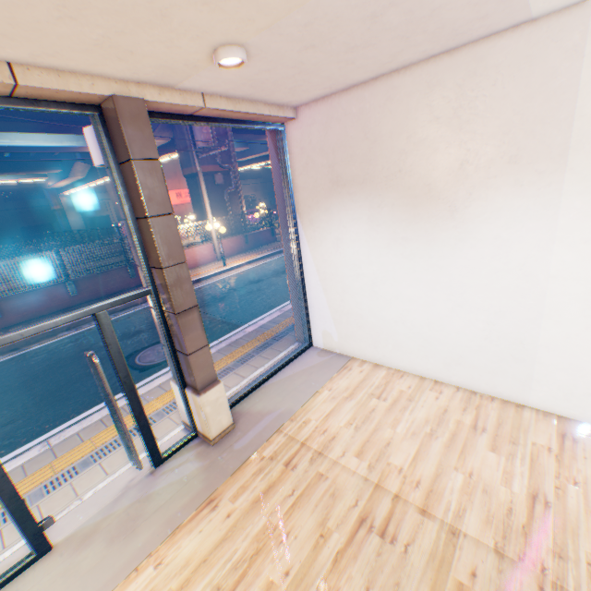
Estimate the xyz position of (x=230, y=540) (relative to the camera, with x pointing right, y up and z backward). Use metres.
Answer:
(-0.65, -2.46, -2.96)

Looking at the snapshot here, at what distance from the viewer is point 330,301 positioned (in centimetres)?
565

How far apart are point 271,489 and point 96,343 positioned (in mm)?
7618

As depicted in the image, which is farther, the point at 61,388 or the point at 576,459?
the point at 61,388

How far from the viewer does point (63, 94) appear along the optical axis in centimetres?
262

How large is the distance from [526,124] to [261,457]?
4.91m

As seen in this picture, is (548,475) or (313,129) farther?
(313,129)

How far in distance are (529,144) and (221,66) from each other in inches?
128

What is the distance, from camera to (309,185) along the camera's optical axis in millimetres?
5051

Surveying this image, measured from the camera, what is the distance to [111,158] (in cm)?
310

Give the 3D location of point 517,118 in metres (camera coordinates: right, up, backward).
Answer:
(2.36, 1.88, -3.14)

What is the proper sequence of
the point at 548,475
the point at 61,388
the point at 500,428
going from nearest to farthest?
the point at 548,475 < the point at 500,428 < the point at 61,388

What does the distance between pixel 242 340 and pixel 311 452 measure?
3.68m

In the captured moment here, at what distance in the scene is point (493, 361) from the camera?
4133 millimetres

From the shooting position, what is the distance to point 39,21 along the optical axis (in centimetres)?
187

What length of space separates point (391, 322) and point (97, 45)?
15.6 ft

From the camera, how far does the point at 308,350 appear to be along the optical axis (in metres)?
6.21

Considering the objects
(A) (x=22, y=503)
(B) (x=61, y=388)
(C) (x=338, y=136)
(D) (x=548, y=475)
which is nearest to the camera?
(A) (x=22, y=503)

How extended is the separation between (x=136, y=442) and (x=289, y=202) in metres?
4.59

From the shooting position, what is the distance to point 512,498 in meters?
2.98

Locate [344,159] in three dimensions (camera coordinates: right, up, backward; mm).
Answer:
(752, 2074, -4500)

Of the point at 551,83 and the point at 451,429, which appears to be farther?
the point at 451,429

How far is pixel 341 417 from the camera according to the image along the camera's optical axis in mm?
4312
